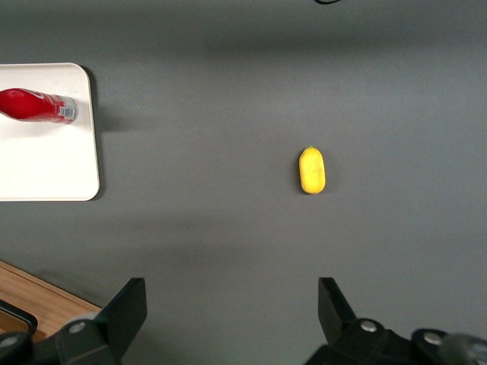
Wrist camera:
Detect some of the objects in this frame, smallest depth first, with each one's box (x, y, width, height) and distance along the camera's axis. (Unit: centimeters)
- red bottle: [0, 88, 78, 36]; 45.2 cm
- yellow toy corn: [299, 147, 27, 47]; 52.6 cm
- white tray: [0, 63, 99, 138]; 58.9 cm

